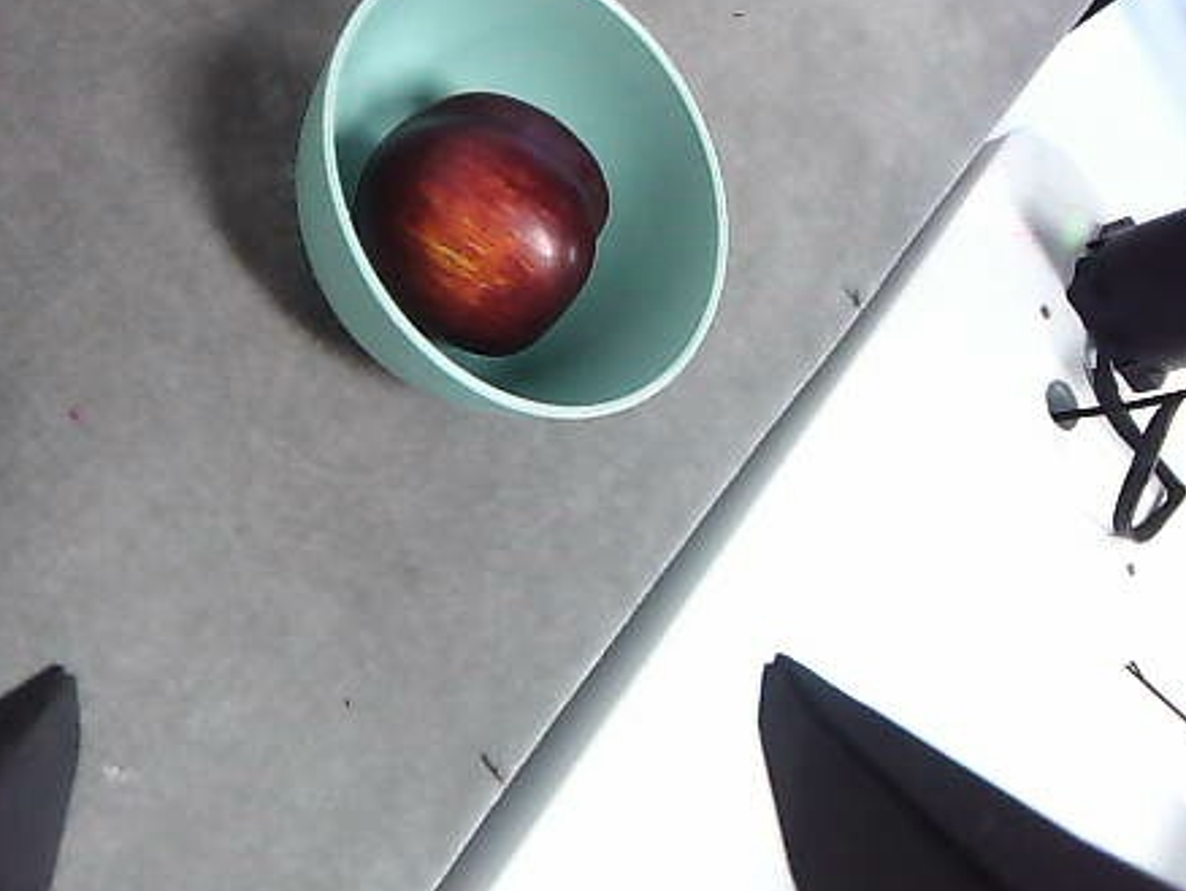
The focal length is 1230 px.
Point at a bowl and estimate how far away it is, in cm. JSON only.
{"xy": [467, 17], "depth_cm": 33.0}
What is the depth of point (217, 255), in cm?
31.4
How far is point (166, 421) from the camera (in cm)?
29.8
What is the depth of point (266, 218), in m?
0.32
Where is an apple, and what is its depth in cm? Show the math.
Pixel: (477, 196)
Opposite edges: (395, 129), (569, 304)
Span in pixels = √((569 - 395)² + (304 - 129)²) = 247 px
True span ≈ 6.1 cm
Depth = focal length · true span / span in pixels = 1230 · 6.1 / 247 = 30.4 cm
